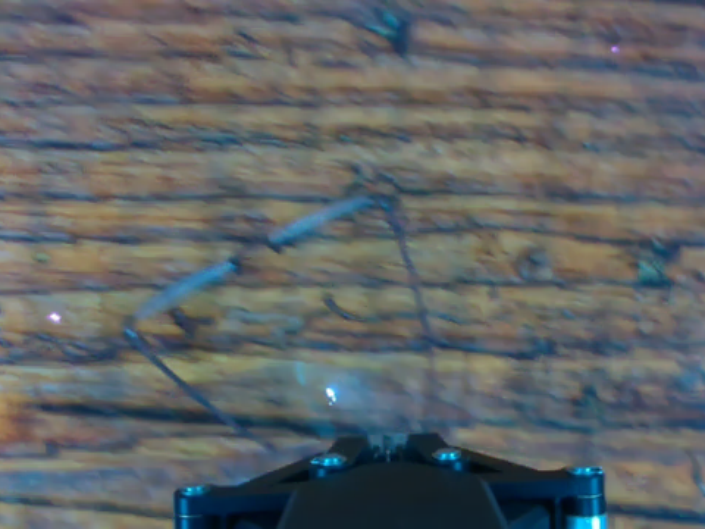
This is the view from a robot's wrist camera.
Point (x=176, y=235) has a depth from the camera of 12.7 inches.
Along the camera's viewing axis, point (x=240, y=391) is 13.0 inches out.
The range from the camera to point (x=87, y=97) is 12.4 inches.
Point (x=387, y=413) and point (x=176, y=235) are 5.3 inches apart.
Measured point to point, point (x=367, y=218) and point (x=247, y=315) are 3.0 inches apart.
